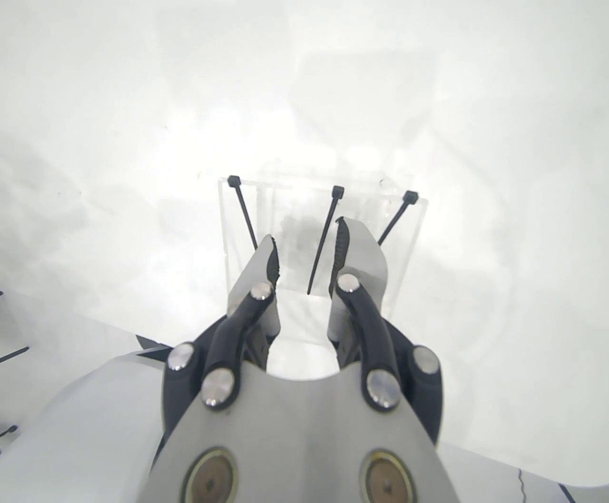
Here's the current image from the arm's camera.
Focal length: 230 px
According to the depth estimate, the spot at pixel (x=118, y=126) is 0.13m from the camera.
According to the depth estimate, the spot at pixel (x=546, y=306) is 0.14m from the camera.
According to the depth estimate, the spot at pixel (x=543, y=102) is 0.10m from the camera.
